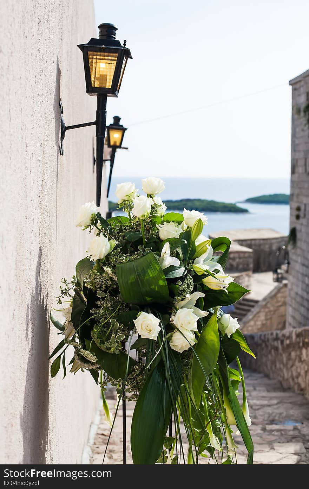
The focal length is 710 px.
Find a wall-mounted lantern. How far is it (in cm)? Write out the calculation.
Position in the image: (100, 84)
Edge pixels: (97, 205), (109, 24)
Span in the image = √((109 − 97)² + (205 − 24)²) = 181 px
Real span ≈ 90.0 cm
Distance = focal length × real span ÷ span in the image = 710 × 90.0 ÷ 181 = 353.0 cm
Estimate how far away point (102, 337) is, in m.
2.859
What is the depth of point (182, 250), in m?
2.937
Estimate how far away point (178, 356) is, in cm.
288.3
